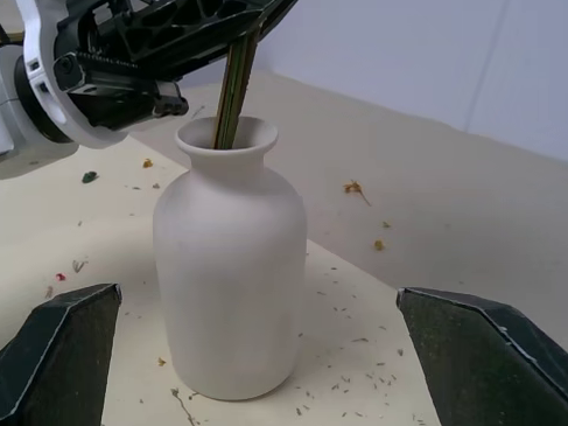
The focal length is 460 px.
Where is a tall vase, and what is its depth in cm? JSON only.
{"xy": [231, 227], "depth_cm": 19.9}
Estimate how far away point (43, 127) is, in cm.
22.7
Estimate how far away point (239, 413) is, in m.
0.246
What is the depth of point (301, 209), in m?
0.215
